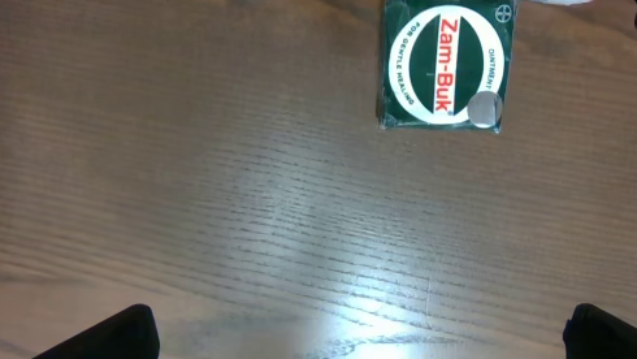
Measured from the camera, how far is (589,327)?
78 millimetres

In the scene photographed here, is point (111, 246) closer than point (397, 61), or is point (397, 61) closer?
point (397, 61)

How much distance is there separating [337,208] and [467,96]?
98 millimetres

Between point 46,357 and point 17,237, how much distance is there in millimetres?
247

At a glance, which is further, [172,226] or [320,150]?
[172,226]

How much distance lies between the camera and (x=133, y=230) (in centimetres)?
26.9

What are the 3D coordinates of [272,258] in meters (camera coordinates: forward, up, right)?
(0.264, -0.048, -0.028)

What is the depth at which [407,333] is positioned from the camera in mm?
269

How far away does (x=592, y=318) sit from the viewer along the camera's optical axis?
7.8cm

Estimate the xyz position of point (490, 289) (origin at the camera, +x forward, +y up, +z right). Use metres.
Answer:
(0.254, -0.069, 0.108)

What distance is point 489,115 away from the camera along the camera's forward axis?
20.0 cm

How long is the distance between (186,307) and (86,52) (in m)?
0.16

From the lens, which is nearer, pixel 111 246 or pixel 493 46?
pixel 493 46

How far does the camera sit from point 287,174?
0.25 metres

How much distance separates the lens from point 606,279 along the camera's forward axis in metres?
0.24

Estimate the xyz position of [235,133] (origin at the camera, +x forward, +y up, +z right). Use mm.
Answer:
(244, 26, -46)

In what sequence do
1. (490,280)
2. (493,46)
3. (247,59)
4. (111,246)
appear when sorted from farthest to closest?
1. (111,246)
2. (490,280)
3. (247,59)
4. (493,46)

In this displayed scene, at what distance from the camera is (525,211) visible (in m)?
0.24

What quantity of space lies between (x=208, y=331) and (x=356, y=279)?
0.10 meters

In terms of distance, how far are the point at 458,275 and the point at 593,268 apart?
83mm

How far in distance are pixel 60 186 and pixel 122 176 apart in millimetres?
40

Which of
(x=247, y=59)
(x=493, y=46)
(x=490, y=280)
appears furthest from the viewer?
(x=490, y=280)

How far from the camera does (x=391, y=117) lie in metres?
0.21
